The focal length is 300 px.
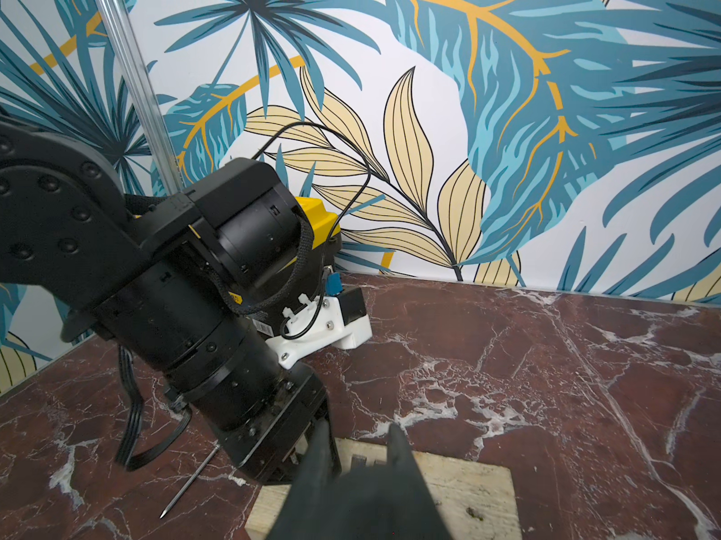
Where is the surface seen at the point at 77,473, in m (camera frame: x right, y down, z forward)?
(-0.303, 0.203, 0.323)

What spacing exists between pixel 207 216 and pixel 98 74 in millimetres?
677

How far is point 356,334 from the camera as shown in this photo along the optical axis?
0.846 feet

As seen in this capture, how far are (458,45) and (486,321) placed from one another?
0.390 metres

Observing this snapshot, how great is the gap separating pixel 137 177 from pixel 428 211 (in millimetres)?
635

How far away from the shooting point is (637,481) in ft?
0.893

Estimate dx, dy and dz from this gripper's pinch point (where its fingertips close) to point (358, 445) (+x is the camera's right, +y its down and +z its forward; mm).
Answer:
(-1, 100, 185)

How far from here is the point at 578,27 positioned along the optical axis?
402 millimetres

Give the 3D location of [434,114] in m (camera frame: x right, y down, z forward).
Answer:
(0.121, -0.239, 0.499)

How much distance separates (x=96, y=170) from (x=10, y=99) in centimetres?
60.2

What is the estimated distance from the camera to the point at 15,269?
115 millimetres

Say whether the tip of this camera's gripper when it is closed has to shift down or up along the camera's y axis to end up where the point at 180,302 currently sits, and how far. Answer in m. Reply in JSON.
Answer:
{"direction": "up", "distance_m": 0.033}

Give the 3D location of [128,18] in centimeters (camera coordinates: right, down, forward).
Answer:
(-46.6, -47.1, 59.4)

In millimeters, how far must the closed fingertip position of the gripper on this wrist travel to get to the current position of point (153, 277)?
130

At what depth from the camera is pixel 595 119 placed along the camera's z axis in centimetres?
43.7

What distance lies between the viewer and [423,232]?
591mm

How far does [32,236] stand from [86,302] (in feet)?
0.104

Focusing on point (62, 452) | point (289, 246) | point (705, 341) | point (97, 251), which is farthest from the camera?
point (705, 341)

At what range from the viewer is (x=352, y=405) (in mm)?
365

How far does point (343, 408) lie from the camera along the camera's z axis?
0.361m

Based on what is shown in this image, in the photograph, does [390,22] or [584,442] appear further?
[390,22]

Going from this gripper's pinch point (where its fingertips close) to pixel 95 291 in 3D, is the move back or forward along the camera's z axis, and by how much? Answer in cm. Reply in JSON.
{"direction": "forward", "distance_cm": 3.8}

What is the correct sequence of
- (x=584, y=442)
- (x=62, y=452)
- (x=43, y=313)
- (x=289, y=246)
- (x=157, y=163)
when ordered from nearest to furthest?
1. (x=289, y=246)
2. (x=584, y=442)
3. (x=62, y=452)
4. (x=43, y=313)
5. (x=157, y=163)

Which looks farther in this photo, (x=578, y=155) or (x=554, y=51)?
(x=578, y=155)

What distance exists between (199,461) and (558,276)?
0.592m

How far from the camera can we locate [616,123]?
43.1 cm

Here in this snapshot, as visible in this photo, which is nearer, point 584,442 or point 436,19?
point 584,442
